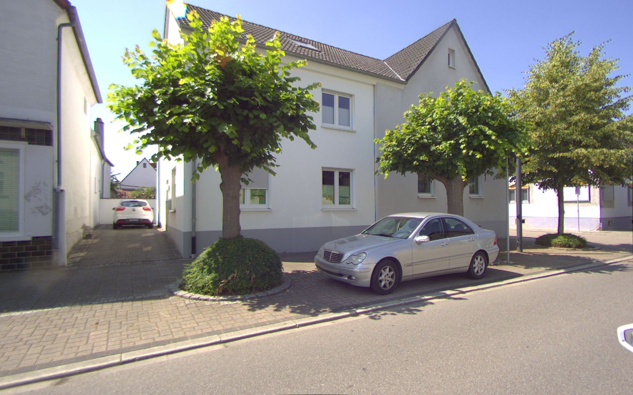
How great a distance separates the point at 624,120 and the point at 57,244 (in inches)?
700

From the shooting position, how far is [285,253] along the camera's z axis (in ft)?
32.6

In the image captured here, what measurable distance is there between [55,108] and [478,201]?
53.5 ft

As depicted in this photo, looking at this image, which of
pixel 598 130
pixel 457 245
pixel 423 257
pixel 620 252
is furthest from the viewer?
pixel 598 130

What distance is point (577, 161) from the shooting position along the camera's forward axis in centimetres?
1177

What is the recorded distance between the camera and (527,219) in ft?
89.2

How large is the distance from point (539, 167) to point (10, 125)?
17.0 meters

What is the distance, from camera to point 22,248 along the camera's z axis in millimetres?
7177

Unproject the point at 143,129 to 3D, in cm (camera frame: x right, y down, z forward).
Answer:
(-326, -126, 602)

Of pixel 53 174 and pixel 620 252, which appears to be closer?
pixel 53 174

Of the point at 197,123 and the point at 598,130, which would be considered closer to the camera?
the point at 197,123

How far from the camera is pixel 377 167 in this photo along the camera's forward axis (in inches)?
490

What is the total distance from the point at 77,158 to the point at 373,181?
10.5 m

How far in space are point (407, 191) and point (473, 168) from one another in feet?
11.5

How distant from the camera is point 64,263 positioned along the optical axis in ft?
25.2

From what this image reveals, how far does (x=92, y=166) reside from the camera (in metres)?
15.7

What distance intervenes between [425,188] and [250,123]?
1034 cm

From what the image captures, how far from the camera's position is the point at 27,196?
731 cm

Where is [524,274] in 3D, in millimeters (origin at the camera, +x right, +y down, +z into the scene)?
(4690, 1634, 7398)

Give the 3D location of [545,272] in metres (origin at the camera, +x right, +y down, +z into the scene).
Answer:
(5.42, 1.68, 7.78)

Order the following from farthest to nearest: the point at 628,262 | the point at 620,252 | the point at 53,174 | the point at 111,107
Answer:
the point at 620,252 > the point at 628,262 > the point at 53,174 > the point at 111,107

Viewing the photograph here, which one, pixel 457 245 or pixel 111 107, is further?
pixel 457 245

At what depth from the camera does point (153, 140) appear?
587cm
